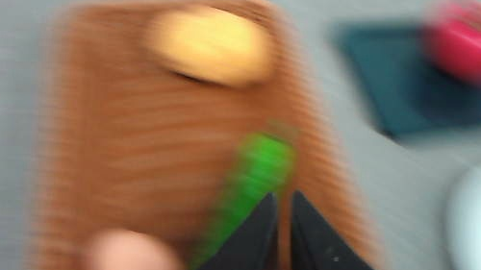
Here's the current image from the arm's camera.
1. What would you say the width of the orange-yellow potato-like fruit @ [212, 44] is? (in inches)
That'd be about 2.5 in.
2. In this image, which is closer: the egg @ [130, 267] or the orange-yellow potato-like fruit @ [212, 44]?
The egg is closer.
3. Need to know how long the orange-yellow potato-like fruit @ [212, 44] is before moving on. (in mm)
About 120 mm.
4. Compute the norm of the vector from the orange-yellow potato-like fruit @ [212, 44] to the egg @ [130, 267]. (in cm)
Somewhere around 18.5 cm.
